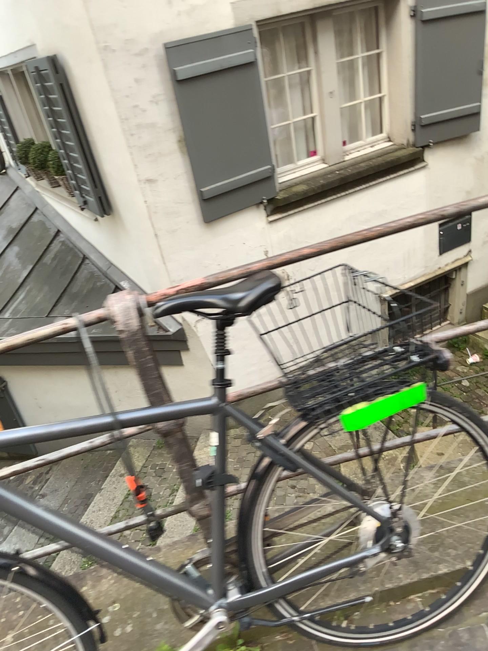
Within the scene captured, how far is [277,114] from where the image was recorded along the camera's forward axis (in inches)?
171

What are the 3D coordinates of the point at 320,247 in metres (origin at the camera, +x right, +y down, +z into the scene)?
(0.16, -0.16, 1.13)

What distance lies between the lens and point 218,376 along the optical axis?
1305 mm

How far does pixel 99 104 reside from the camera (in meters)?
3.75

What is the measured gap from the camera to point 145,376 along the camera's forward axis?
1.28 meters

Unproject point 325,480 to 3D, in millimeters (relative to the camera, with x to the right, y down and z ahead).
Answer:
(184, 359, 1239)

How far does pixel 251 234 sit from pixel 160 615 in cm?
311

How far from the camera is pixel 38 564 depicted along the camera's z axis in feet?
4.15

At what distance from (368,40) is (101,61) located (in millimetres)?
2287

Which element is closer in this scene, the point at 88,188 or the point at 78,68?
the point at 78,68

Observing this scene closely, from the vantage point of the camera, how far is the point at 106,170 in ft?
13.7

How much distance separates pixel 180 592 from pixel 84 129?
384 centimetres

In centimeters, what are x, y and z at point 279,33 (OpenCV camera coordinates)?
(27, -223, 416)

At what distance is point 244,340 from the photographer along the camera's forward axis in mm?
4676

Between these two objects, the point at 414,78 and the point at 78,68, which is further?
the point at 414,78

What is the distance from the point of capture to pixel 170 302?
119cm

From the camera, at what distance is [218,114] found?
377 cm

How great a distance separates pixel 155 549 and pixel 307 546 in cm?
52

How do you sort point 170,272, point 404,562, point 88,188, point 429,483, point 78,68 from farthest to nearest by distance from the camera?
point 88,188 > point 170,272 > point 78,68 > point 429,483 > point 404,562

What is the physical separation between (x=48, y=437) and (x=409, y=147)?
429 centimetres

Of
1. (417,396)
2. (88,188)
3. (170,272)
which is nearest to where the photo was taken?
(417,396)

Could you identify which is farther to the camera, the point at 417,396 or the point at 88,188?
the point at 88,188

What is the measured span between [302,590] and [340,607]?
0.44 feet
